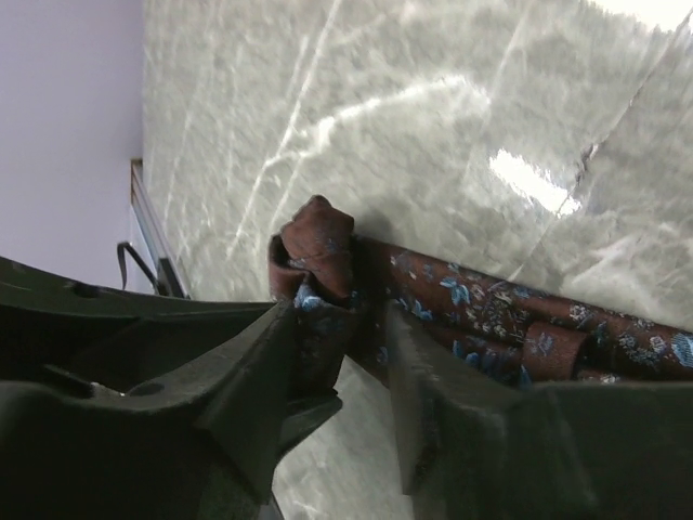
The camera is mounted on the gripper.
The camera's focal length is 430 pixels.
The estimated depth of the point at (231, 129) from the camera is 28.9 cm.
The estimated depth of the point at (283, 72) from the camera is 22.2 cm.
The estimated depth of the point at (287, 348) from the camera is 11.7 cm.
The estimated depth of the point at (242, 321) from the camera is 16.6 cm.
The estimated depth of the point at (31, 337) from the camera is 13.0 cm.
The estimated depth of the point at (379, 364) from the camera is 17.2 cm.
